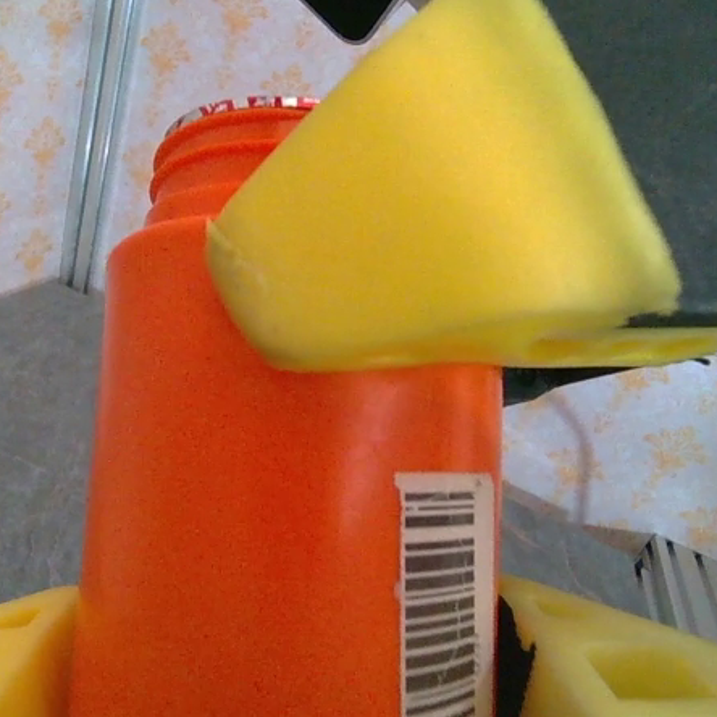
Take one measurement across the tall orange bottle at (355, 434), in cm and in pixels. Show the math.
Physical span ≈ 4.6 cm
Edges: (96, 427), (500, 439)
Span in the image = √((500 − 96)² + (439 − 427)²) = 404 px
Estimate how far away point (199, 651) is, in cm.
6.2
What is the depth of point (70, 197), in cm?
74.4
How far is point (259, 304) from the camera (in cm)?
6.1
